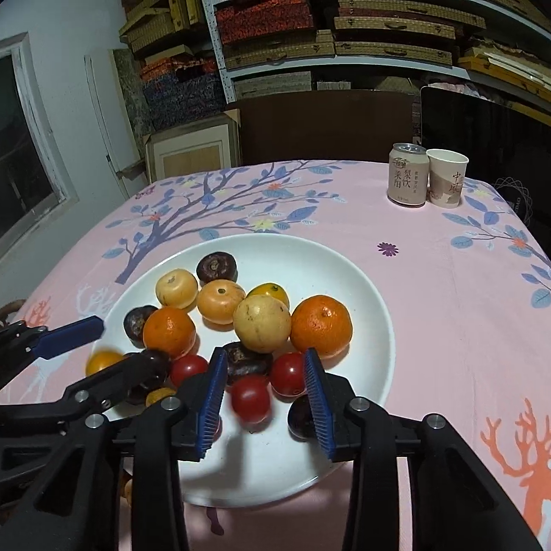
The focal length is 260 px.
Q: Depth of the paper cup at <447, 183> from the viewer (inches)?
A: 11.7 inches
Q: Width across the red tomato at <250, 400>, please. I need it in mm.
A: 23 millimeters
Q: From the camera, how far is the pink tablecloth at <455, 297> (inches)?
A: 8.3 inches
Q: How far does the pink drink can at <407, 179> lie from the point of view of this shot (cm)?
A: 31.6 centimeters
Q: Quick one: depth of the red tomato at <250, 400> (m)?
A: 0.143 meters
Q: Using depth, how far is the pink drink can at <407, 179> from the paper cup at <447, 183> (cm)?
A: 6.9 centimeters
